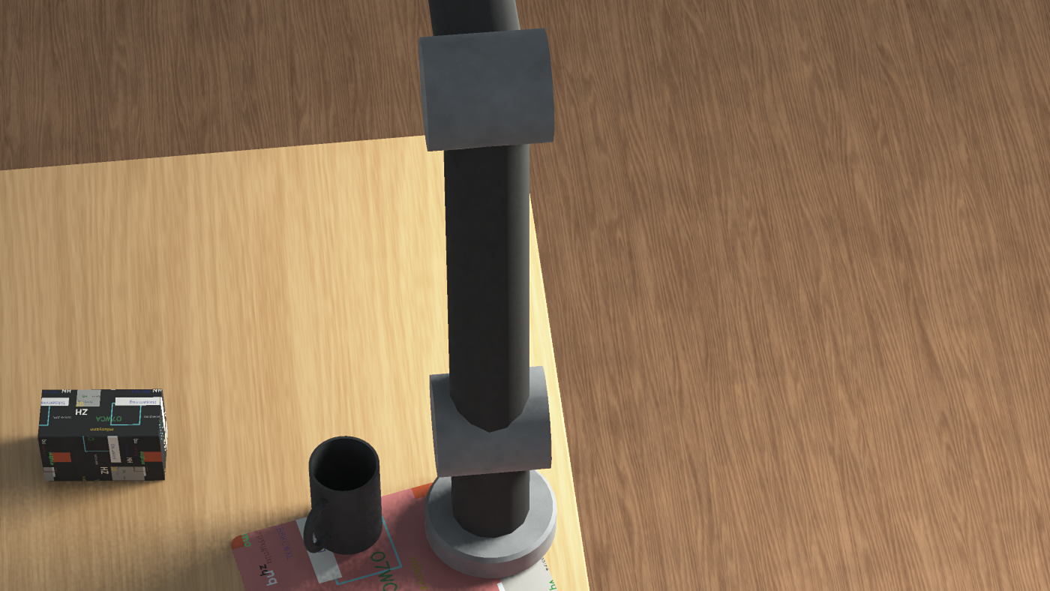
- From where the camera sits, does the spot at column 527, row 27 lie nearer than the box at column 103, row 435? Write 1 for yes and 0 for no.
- 0
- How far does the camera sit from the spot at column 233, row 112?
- 5.11 m
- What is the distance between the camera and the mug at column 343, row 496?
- 3.60 m
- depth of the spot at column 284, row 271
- 3.92 m
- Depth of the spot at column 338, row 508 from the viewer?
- 3.62 m
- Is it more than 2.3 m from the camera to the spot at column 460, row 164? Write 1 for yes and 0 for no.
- 1
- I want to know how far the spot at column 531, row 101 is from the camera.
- 3.16 m
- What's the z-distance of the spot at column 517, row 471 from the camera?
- 3.58 m
